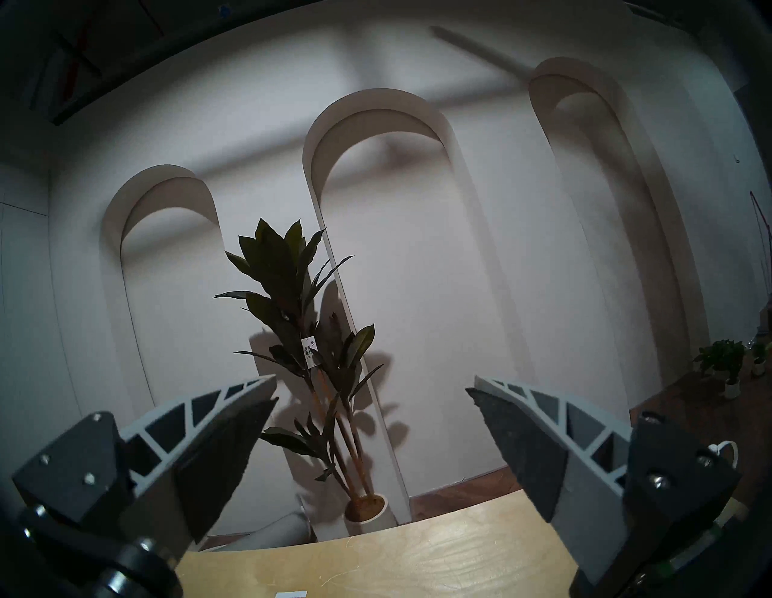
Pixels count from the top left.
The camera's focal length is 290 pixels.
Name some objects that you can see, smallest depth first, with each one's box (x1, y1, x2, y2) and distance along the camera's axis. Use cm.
1. green potted plant: [217, 219, 396, 532], 112.9 cm
2. white plant pot: [344, 493, 397, 536], 118.2 cm
3. white paper piece: [302, 336, 318, 369], 123.2 cm

